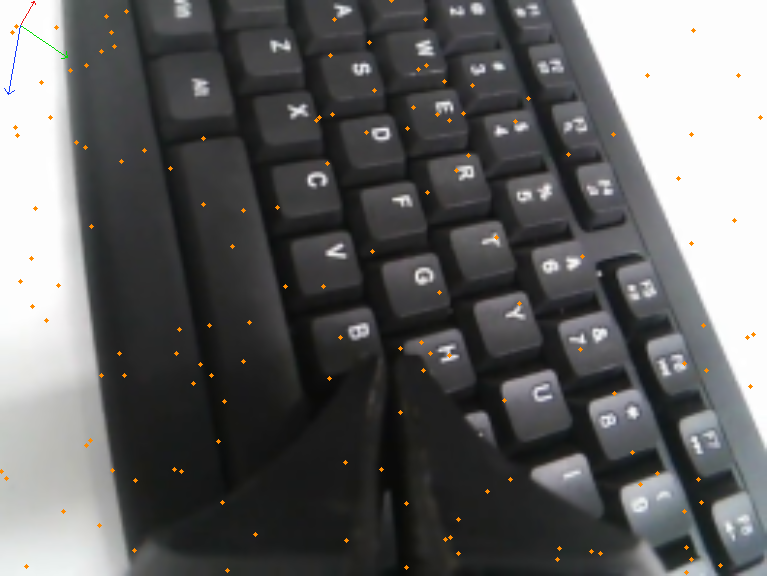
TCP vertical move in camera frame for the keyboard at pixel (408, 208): up
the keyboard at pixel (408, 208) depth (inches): 5.7
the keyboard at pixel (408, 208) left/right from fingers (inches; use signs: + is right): 0.2
